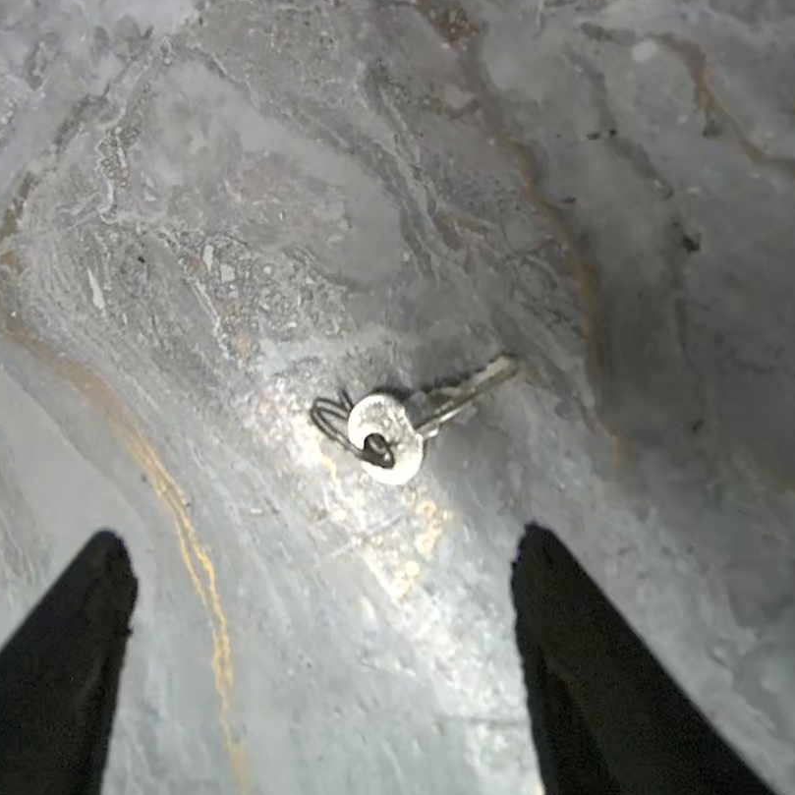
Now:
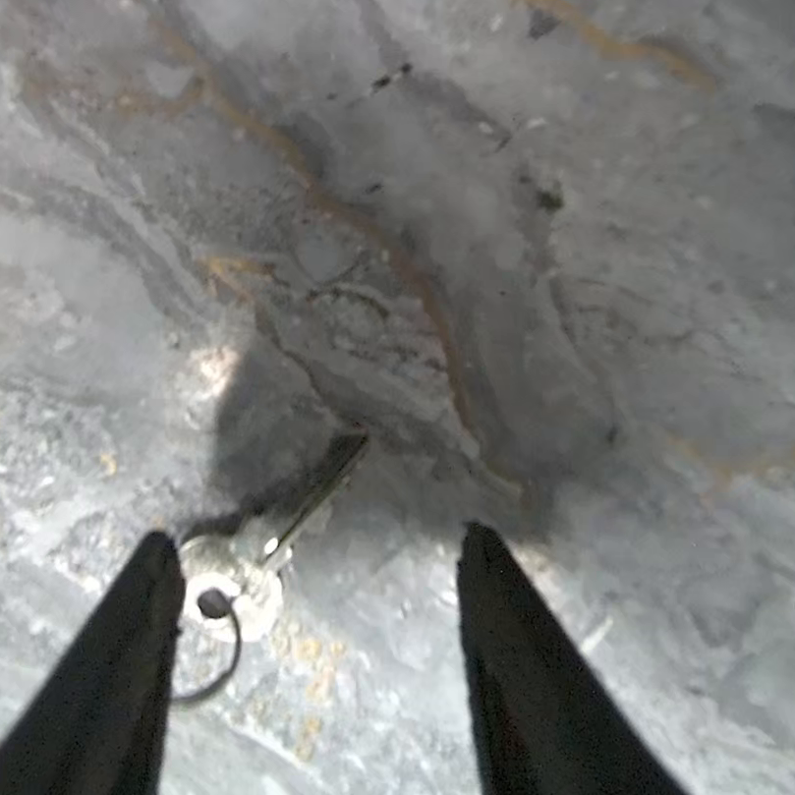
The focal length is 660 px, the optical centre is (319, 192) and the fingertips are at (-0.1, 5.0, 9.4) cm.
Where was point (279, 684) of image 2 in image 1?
[399, 528]
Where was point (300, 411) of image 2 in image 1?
[475, 333]
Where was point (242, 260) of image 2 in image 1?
[467, 220]
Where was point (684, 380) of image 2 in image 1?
[761, 402]
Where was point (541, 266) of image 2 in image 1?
[673, 287]
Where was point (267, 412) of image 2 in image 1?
[453, 326]
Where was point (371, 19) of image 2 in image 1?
[598, 96]
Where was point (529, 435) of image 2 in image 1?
[633, 404]
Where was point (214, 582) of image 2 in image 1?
[379, 430]
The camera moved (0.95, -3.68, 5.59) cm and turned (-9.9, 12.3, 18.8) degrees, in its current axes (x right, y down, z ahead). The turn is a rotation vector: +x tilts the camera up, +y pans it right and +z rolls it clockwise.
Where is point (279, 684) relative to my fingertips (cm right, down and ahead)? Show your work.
Same point in image 1: (399, 528)
Lens distortion: small
Without the rotation = (399, 528) rotated by (9.9, -12.3, -18.8) degrees = (336, 375)
Disparity in y = 375 - 684 = -309 px
Pixels from centre = 375 - 192 = 183 px
Depth = (focal length × move down - pixels from centre × move ahead) / disparity = (660 × (-3.68) - 183 × 5.59) / (-309) = (-2428.8 - 1022.97) / (-309) = -3451.77 / (-309) = 11.2 cm
Right of the camera ≈ -0.7 cm
Down from the camera ≈ 7.8 cm
Offset = (right, down, depth) - fingertips = (-0.7, 7.8, 11.2) - (-0.1, 5.0, 9.4) = (-0.6, 2.8, 1.8) cm
Would the fingertips close on that exact spot? no
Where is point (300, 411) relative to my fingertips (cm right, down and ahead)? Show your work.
Same point in image 1: (475, 333)
Lens distortion: small
Without the rotation = (475, 333) rotated by (9.9, -12.3, -18.8) degrees = (348, 184)
Disparity in y = 184 - 411 = -227 px
Pixels from centre = 184 - 192 = -8 px
Depth = (focal length × move down - pixels from centre × move ahead) / disparity = (660 × (-3.68) - (-8) × 5.59) / (-227) = (-2428.8 - (-44.72)) / (-227) = -2384.08 / (-227) = 10.5 cm
Right of the camera ≈ -0.3 cm
Down from the camera ≈ 3.3 cm
Offset = (right, down, depth) - fingertips = (-0.3, 3.3, 10.5) - (-0.1, 5.0, 9.4) = (-0.2, -1.7, 1.1) cm
Would the fingertips close on that exact spot? no
